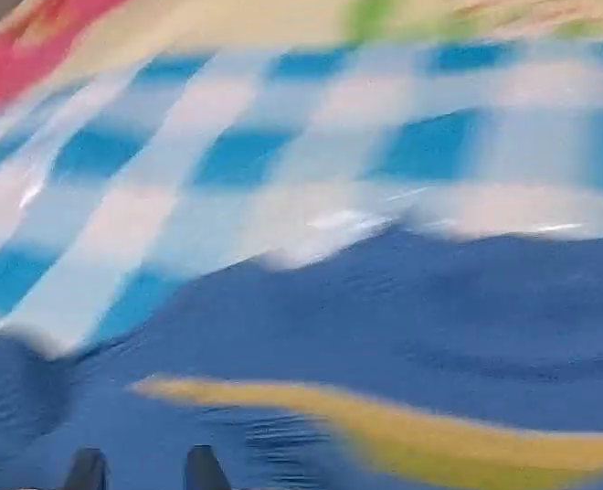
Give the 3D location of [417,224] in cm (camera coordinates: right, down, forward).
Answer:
(4.7, -0.8, 27.0)

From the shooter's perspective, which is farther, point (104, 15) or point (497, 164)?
point (104, 15)

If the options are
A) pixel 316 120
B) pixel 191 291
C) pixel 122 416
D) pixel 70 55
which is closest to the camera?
pixel 122 416

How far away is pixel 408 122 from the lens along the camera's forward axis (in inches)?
13.62

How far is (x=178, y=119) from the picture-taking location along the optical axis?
0.43m

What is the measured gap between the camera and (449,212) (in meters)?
0.28

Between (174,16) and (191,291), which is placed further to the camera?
(174,16)

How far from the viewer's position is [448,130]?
327 mm

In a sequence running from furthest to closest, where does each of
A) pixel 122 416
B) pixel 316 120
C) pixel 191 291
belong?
1. pixel 316 120
2. pixel 191 291
3. pixel 122 416

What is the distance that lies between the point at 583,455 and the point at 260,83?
12.76 inches

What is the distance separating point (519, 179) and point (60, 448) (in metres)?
0.21

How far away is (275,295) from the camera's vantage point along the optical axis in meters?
0.27

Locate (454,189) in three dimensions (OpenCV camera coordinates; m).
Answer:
(0.067, -0.024, 0.291)

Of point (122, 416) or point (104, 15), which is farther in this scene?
point (104, 15)

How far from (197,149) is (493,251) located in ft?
0.69

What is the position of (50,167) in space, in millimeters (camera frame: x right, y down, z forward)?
(-161, -52, 421)

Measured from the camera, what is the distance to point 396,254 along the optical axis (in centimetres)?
26.0

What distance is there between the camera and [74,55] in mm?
683

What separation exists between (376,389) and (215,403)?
5.8 centimetres

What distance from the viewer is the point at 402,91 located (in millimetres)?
375

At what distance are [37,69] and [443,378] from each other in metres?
0.66

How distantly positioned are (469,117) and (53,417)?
23.7 cm

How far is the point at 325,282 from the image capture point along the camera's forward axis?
264mm
